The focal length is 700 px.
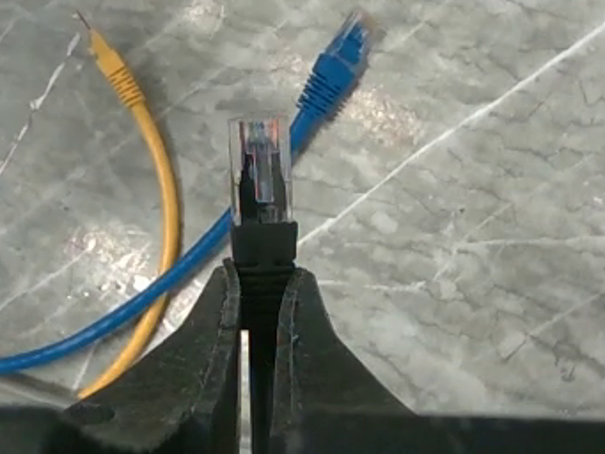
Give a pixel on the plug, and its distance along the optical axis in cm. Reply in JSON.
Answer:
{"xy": [259, 169], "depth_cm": 13.9}

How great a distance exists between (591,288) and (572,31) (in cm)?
9.1

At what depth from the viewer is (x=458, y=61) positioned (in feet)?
0.840

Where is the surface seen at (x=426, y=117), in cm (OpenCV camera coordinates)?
(4.6, -4.0, 25.8)

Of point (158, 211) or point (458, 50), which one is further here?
point (158, 211)

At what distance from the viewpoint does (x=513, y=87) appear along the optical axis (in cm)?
25.1

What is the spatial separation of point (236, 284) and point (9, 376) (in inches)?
7.86

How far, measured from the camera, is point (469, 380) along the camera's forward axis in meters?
0.249

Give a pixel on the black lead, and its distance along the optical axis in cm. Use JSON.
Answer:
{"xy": [263, 243], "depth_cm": 13.8}

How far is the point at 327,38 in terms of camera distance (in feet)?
0.879

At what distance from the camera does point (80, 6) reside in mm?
294

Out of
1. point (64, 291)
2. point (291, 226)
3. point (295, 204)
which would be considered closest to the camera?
point (291, 226)

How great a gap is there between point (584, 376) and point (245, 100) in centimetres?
15.9

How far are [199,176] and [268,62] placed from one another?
0.172 feet

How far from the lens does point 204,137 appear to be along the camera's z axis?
0.277 m

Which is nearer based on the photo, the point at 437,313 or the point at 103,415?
the point at 103,415

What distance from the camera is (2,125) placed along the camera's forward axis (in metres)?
0.299

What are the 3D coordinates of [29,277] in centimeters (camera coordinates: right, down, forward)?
(-11.5, 2.1, 29.1)

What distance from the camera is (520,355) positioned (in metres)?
0.245
